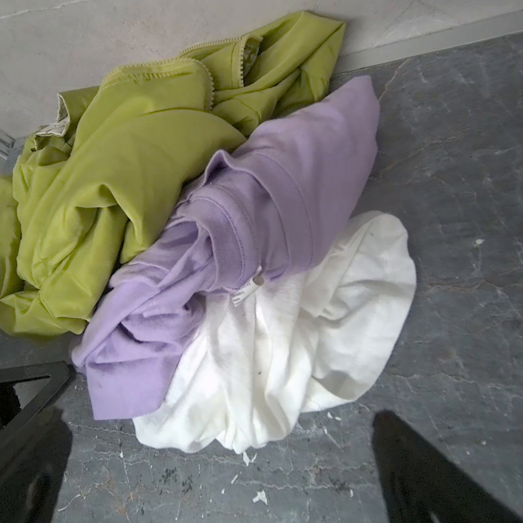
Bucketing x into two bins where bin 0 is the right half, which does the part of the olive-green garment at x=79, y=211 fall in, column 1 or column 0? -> column 1
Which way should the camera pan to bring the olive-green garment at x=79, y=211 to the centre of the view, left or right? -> left
